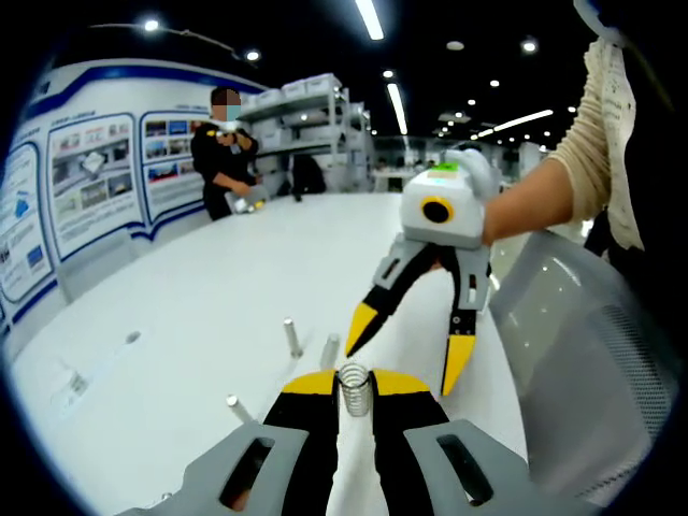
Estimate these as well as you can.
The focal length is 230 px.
### point [252, 243] further than 1.2 feet from cam
Reply YES or NO.
YES

### the person at pixel [223, 152] further than 8 feet from cam
Reply YES or NO.
NO

### point [325, 180] further than 4 feet from cam
Reply YES or NO.
YES

### point [169, 176] further than 9.6 feet from cam
Reply YES or NO.
NO

### point [435, 389] further than 1.6 feet from cam
Reply YES or NO.
NO

